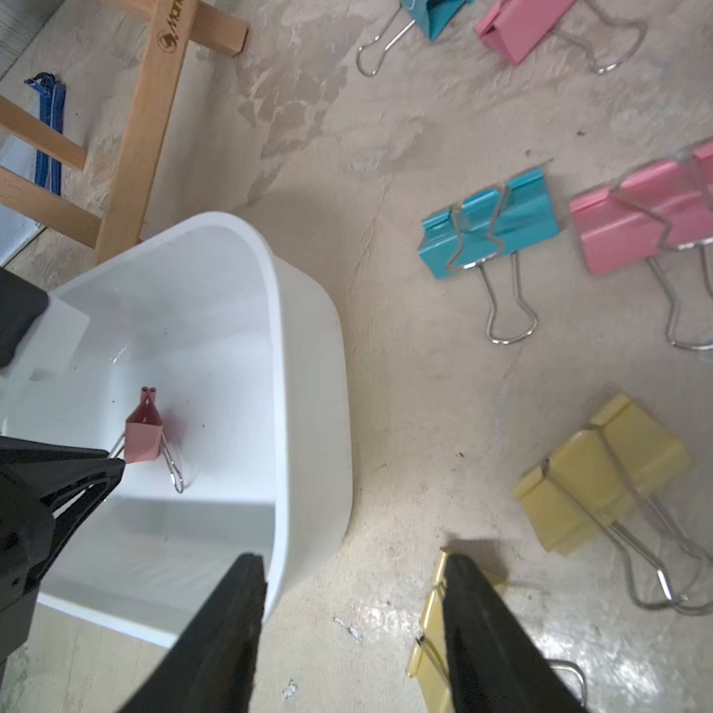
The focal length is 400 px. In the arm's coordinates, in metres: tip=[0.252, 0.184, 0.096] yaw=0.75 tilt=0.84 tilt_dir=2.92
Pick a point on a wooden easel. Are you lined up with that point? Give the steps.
Wooden easel: pixel (187, 25)
Where the gripper would land if lowered vertically: (465, 521)
Gap right in the image ≈ -0.132 m
Gap up in the image ≈ 0.250 m
Image right, in the arm's axes = (cos(yaw), sin(yaw)) = (cos(0.75), sin(0.75)) = (0.732, 0.682)
Image up, in the arm's axes = (-sin(yaw), cos(yaw)) = (-0.682, 0.732)
Move = gap right · image right + gap up · image up = -0.132 · (0.732, 0.682) + 0.250 · (-0.682, 0.732) = (-0.267, 0.093) m
Target = tip + move = (0.252, 0.184) + (-0.267, 0.093) = (-0.015, 0.277) m
Distance to move = √((-0.267)² + 0.093²) = 0.283 m
Lined up (within 0.02 m)? 0.283 ≥ 0.02, so no
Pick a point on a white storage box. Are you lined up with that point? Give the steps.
White storage box: pixel (214, 325)
Where the gripper would land if lowered vertically: (465, 521)
Gap right in the image ≈ -0.158 m
Gap up in the image ≈ 0.098 m
Image right, in the arm's axes = (cos(yaw), sin(yaw)) = (cos(0.75), sin(0.75)) = (0.732, 0.682)
Image up, in the arm's axes = (-sin(yaw), cos(yaw)) = (-0.682, 0.732)
Move = gap right · image right + gap up · image up = -0.158 · (0.732, 0.682) + 0.098 · (-0.682, 0.732) = (-0.182, -0.036) m
Target = tip + move = (0.252, 0.184) + (-0.182, -0.036) = (0.070, 0.148) m
Distance to move = √((-0.182)² + (-0.036)²) = 0.186 m
Lined up (within 0.02 m)? 0.186 ≥ 0.02, so no
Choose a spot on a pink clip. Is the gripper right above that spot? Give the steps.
Pink clip: pixel (706, 196)
Where the gripper would land if lowered vertically: (465, 521)
Gap right in the image ≈ 0.085 m
Gap up in the image ≈ 0.099 m
Image right, in the arm's axes = (cos(yaw), sin(yaw)) = (cos(0.75), sin(0.75)) = (0.732, 0.682)
Image up, in the arm's axes = (-sin(yaw), cos(yaw)) = (-0.682, 0.732)
Move = gap right · image right + gap up · image up = 0.085 · (0.732, 0.682) + 0.099 · (-0.682, 0.732) = (-0.005, 0.130) m
Target = tip + move = (0.252, 0.184) + (-0.005, 0.130) = (0.247, 0.314) m
Distance to move = √((-0.005)² + 0.130²) = 0.130 m
Lined up (within 0.02 m)? 0.130 ≥ 0.02, so no
